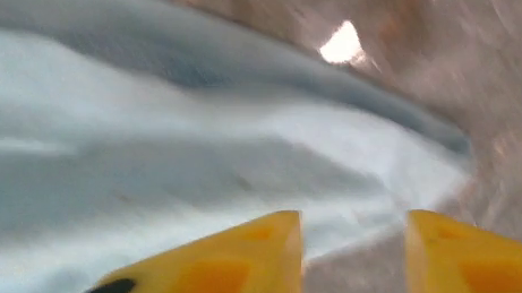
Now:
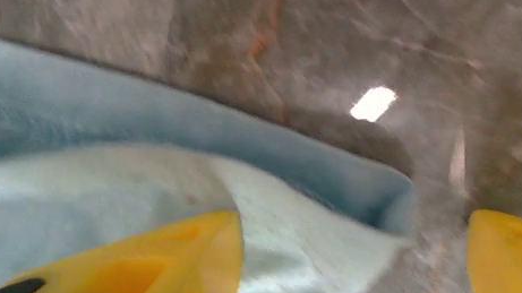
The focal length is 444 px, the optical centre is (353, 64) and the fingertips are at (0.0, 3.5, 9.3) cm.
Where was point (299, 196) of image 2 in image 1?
[403, 135]
